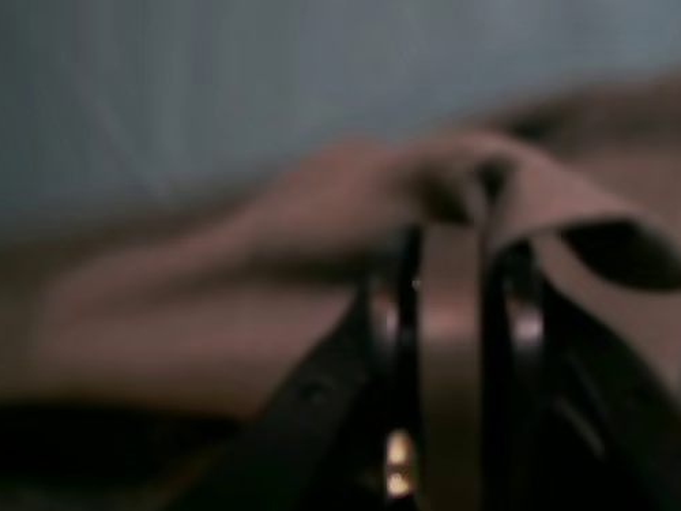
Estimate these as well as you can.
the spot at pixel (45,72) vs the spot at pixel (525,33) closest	the spot at pixel (525,33)
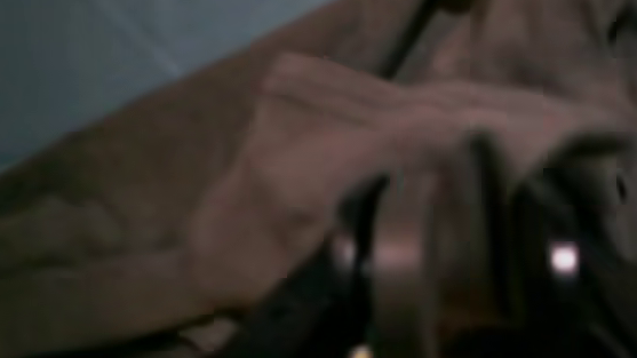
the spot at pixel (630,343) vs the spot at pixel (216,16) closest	the spot at pixel (630,343)
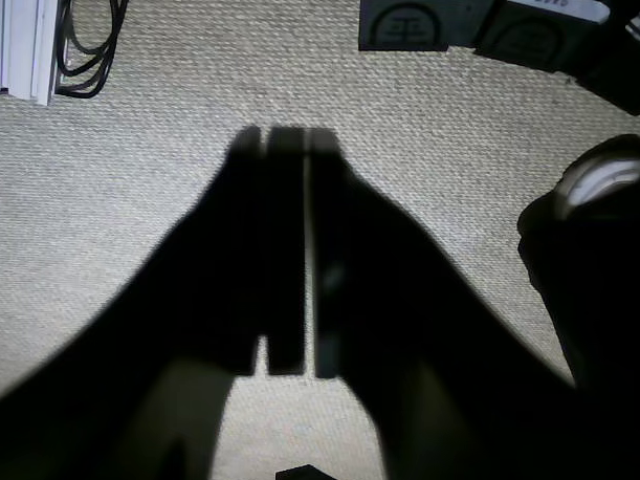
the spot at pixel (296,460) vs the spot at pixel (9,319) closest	the spot at pixel (9,319)
